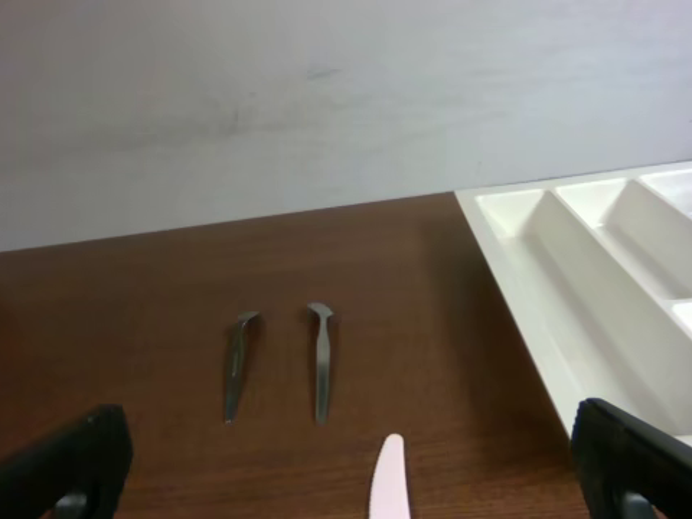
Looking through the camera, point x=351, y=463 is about 283 millimeters away.
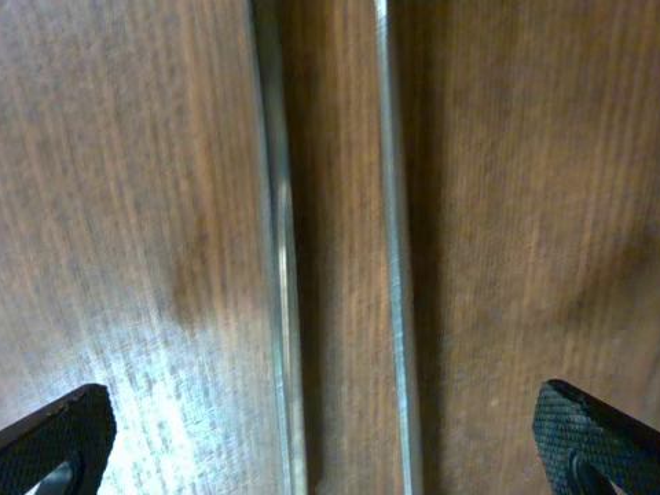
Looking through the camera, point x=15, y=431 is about 71 millimeters away.
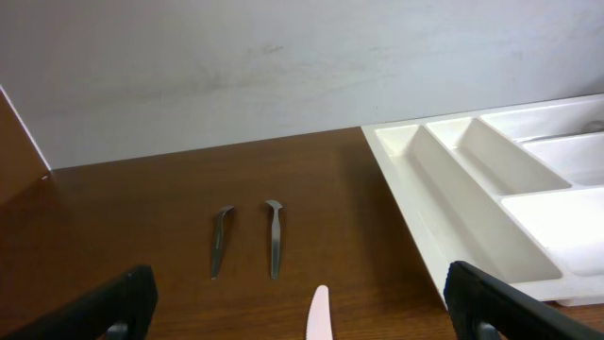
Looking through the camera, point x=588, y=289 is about 210 millimeters away.
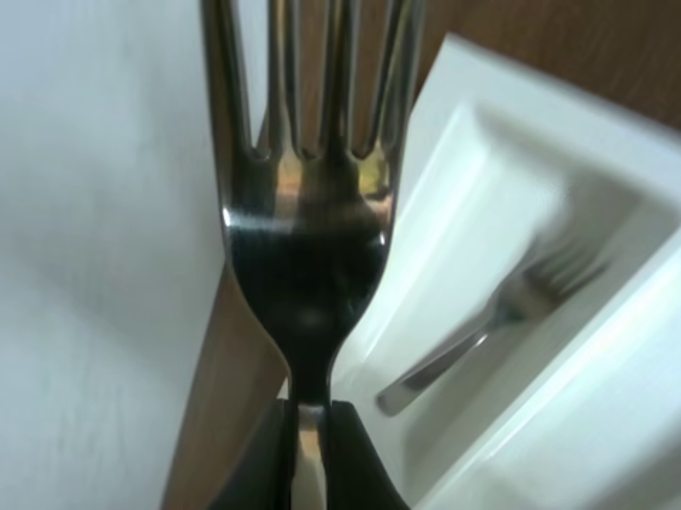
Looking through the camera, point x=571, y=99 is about 186 millimeters away.
